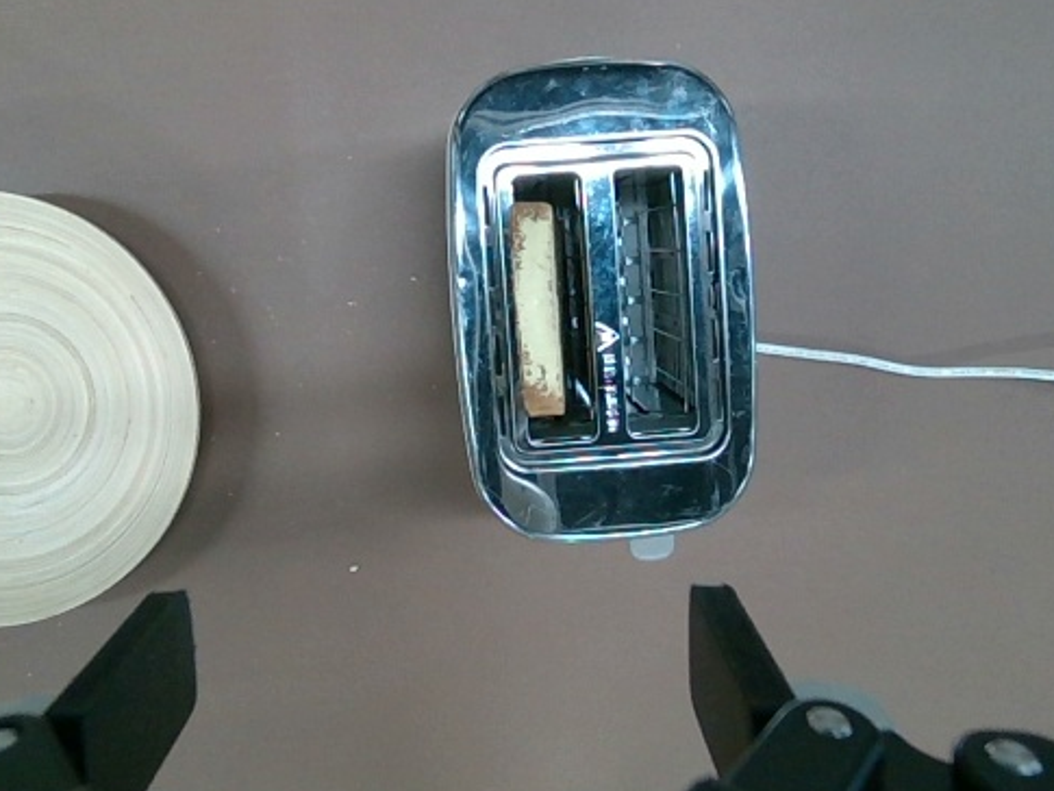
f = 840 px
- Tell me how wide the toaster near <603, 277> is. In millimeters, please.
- around 154 mm
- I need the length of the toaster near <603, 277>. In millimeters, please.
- around 243 mm
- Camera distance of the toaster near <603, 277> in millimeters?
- around 426 mm
